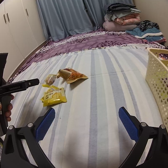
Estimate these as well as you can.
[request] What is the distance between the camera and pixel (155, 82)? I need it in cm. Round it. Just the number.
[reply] 15
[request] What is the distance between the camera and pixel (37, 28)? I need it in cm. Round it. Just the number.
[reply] 100
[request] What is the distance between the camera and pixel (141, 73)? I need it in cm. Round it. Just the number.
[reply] 23
